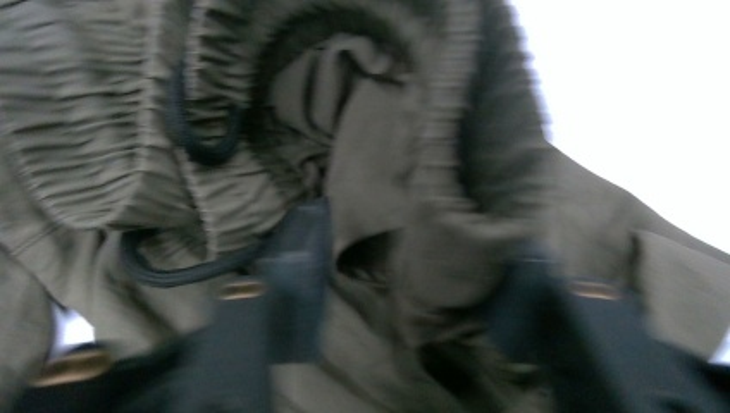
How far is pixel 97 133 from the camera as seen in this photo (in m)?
0.141

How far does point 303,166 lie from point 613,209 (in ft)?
0.456

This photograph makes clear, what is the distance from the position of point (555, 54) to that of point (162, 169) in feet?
0.755

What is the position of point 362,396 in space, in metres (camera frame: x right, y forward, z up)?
(-0.001, 0.122, -0.063)

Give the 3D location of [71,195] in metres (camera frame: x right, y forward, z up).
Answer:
(-0.106, 0.135, 0.004)

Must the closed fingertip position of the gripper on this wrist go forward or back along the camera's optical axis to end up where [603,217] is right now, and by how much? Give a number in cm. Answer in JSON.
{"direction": "forward", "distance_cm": 5.3}

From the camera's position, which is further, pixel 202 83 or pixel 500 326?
pixel 202 83

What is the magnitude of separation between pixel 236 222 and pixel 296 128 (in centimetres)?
4.4

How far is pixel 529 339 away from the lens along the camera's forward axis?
0.079 metres

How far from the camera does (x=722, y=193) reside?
20.0 cm

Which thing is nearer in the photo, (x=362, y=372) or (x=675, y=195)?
(x=362, y=372)

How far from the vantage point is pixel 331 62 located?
131 mm

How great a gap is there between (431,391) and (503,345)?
0.048 meters

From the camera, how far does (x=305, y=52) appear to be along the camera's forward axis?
135 millimetres

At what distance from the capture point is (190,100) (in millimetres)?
124

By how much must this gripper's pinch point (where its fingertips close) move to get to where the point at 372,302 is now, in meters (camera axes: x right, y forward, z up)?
(-0.006, 0.022, -0.028)

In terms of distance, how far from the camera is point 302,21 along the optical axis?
122mm

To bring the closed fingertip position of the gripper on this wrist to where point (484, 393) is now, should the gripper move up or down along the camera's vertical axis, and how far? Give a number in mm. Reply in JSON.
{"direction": "down", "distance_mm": 54}

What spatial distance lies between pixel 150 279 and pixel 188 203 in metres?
0.029

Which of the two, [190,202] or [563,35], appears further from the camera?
[563,35]

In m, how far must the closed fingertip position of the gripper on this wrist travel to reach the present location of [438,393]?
0.057

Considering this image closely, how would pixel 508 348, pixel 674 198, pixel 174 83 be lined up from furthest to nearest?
1. pixel 674 198
2. pixel 174 83
3. pixel 508 348

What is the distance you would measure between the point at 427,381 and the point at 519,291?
61 mm

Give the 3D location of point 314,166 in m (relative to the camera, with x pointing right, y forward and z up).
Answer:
(-0.020, 0.152, 0.016)

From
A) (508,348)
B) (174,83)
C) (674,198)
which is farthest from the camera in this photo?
(674,198)

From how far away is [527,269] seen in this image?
7.6 cm

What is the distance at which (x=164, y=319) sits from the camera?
5.90 inches
